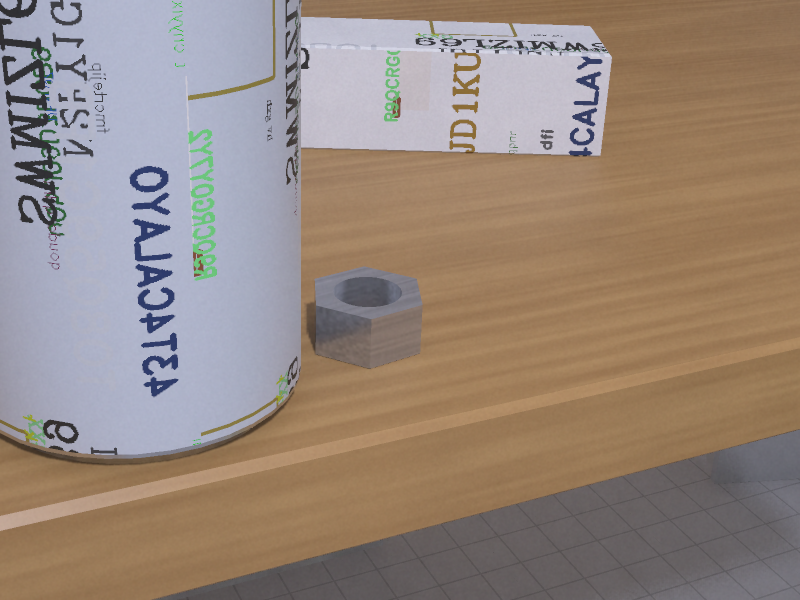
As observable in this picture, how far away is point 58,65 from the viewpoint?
0.678ft

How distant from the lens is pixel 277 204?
241 mm

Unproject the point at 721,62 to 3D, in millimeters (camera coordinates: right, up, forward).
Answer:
(149, 110, 558)

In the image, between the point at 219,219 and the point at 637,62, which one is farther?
the point at 637,62

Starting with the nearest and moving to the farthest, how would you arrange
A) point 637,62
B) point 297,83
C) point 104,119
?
point 104,119 < point 297,83 < point 637,62

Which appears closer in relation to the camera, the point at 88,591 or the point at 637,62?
the point at 88,591

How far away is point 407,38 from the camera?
424 millimetres

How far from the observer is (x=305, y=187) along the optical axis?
1.292 ft

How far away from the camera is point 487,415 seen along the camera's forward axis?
27.3 centimetres

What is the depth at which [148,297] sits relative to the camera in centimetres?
22.8

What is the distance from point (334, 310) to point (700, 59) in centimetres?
33.8

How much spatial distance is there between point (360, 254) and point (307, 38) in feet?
0.355

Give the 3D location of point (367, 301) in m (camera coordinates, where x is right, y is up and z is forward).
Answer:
(-0.008, 0.000, 0.305)

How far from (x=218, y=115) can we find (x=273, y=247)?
1.34 inches

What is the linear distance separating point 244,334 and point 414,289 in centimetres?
6.4

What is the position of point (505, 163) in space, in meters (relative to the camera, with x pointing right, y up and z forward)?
(0.037, 0.048, 0.422)

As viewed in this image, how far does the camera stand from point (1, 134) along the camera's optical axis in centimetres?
21.5

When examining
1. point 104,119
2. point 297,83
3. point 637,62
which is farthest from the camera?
point 637,62

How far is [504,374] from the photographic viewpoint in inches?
11.32

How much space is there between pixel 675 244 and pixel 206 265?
179mm

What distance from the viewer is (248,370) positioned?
9.77 inches

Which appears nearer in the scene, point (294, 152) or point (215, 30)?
point (215, 30)

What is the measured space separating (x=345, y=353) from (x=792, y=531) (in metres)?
1.446
